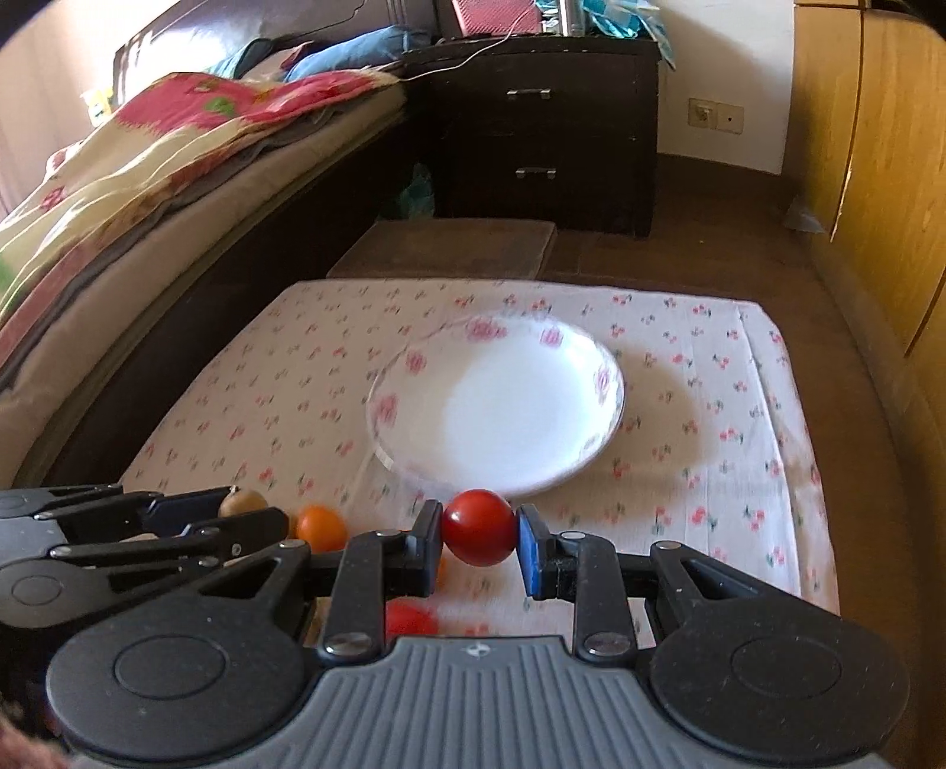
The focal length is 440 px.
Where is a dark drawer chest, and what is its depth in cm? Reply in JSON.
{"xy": [543, 126], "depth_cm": 82.4}
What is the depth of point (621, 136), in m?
0.792
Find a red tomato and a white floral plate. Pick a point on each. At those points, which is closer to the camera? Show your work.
Red tomato: at (480, 527), depth ≈ 12.9 cm
White floral plate: at (504, 404), depth ≈ 34.0 cm
Comparison: 12.9 < 34.0
Answer: red tomato
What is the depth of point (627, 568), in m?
0.088
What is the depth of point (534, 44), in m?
0.673
